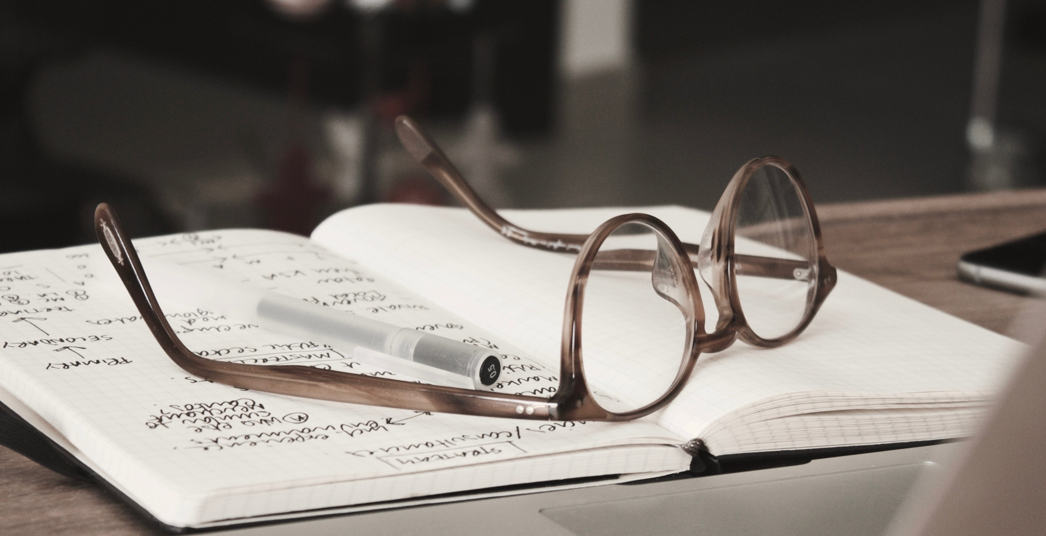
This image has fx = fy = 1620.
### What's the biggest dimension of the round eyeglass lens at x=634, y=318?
around 4.3 centimeters

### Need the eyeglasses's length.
around 15.7 centimeters

